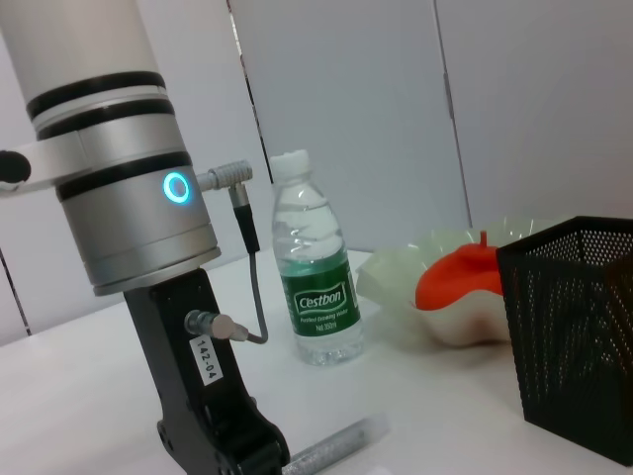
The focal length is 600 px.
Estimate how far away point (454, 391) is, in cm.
42.1
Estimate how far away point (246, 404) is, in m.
0.306
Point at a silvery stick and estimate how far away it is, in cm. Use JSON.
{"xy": [332, 451], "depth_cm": 36.7}
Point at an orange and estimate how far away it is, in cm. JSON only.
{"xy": [460, 277], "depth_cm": 47.9}
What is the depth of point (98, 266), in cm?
27.7
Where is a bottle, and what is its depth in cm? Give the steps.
Pixel: (314, 288)
Edges: (286, 152), (337, 362)
Apparent size = sqrt((337 - 286)**2 + (362 - 152)**2) = 216 px
True size ~ 17.8 cm
Distance = focal length * true size / apparent size = 600 * 17.8 / 216 = 49.4 cm
